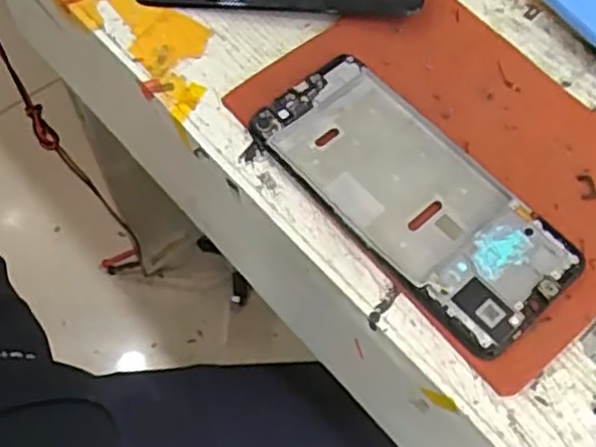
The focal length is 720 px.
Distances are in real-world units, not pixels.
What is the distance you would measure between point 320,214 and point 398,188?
4.0 cm

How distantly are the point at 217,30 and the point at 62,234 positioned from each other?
0.887 meters

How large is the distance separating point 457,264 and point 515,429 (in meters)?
0.075

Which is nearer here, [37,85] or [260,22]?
[260,22]

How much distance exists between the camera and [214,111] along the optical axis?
0.376 metres

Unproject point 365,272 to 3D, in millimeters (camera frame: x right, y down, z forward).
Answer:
(32, 23, 338)

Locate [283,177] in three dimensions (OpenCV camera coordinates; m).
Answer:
(-0.007, -0.023, 0.358)

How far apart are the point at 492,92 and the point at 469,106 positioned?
0.055 feet

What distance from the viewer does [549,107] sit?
381 millimetres

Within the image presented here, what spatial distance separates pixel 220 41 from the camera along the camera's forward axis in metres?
0.396

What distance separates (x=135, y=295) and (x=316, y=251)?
89.7 centimetres

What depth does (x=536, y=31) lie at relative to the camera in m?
0.412

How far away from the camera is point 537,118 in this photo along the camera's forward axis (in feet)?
1.231

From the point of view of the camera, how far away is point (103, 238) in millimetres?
1184

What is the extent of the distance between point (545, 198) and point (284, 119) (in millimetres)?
134

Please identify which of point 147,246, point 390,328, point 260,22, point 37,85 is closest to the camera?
point 390,328

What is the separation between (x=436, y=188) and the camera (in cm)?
35.1

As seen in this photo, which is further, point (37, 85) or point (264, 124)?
point (37, 85)

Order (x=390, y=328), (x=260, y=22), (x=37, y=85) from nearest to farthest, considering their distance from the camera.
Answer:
(x=390, y=328), (x=260, y=22), (x=37, y=85)

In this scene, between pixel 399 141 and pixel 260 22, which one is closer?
pixel 399 141

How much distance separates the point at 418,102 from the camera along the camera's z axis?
379mm

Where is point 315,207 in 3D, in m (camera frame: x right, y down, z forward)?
(0.009, -0.008, 0.351)

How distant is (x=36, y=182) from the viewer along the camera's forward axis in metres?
1.227
